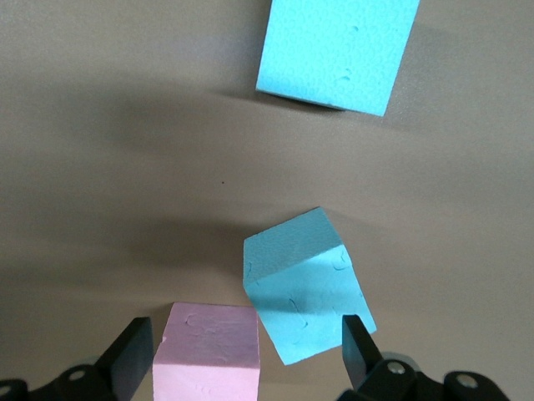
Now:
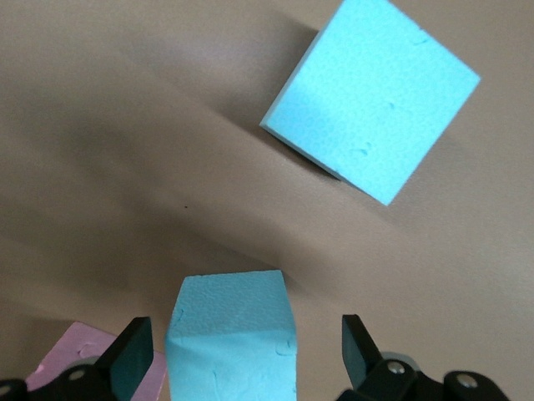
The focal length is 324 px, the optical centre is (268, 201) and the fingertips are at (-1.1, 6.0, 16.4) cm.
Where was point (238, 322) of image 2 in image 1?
[297, 255]
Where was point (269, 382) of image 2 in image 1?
[337, 294]
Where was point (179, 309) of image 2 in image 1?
[248, 263]
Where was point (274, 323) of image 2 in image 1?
[326, 247]
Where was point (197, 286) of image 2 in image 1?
[256, 243]
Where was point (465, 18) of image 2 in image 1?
out of view
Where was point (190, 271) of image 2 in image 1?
[247, 233]
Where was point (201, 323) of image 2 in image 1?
[268, 266]
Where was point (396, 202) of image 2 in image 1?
[403, 110]
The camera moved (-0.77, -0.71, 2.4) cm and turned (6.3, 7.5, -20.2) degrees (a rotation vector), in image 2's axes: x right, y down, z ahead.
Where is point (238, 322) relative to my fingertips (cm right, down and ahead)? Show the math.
In image 1: (297, 255)
Lens distortion: small
Without the rotation = (297, 255) rotated by (-6.3, -7.5, 20.2) degrees = (228, 291)
Shift in y = 291 - 322 = -31 px
Pixels from centre = 291 - 201 = 90 px
Depth = (focal length * move down - pixels from centre * move ahead) / shift = (324 * (-0.71) - 90 * 2.4) / (-31) = (-230.04 - 216) / (-31) = -446.04 / (-31) = 14.4 cm
Right of the camera = (x - centre x) * depth / focal length = (238 - 268) * 14.4 / 324 = -1.3 cm
Down from the camera = (y - centre y) * depth / focal length = (322 - 201) * 14.4 / 324 = 5.4 cm
Offset = (right, down, depth) - fingertips = (-1.3, 5.4, 14.4) - (-1.1, 6.0, 16.4) = (-0.2, -0.6, -2.0) cm
Between the fingers? yes
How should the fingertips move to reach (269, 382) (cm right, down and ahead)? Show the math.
In image 1: (337, 294)
Lens distortion: small
Without the rotation = (337, 294) rotated by (-6.3, -7.5, 20.2) degrees = (253, 343)
Shift in y = 343 - 382 = -39 px
Pixels from centre = 343 - 201 = 142 px
Depth = (focal length * move down - pixels from centre * move ahead) / shift = (324 * (-0.71) - 142 * 2.4) / (-39) = (-230.04 - 340.8) / (-39) = -570.84 / (-39) = 14.6 cm
Right of the camera = (x - centre x) * depth / focal length = (269 - 268) * 14.6 / 324 = 0.0 cm
Down from the camera = (y - centre y) * depth / focal length = (382 - 201) * 14.6 / 324 = 8.2 cm
Offset = (right, down, depth) - fingertips = (0.0, 8.2, 14.6) - (-1.1, 6.0, 16.4) = (1.1, 2.2, -1.8) cm
Between the fingers? no
